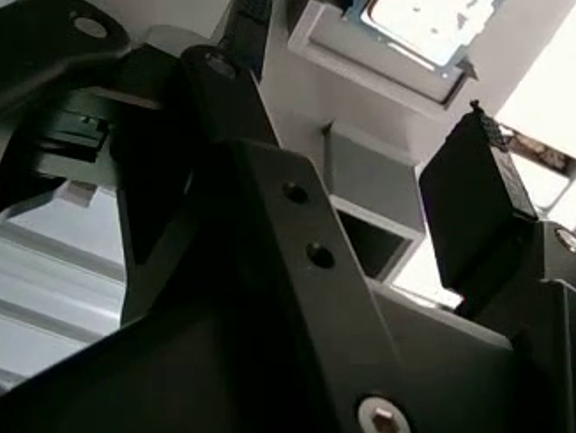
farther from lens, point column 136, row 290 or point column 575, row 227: point column 575, row 227
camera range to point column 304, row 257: 3.3 in
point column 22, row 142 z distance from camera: 4.3 in
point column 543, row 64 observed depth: 8.8 in
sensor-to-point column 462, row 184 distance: 5.8 in
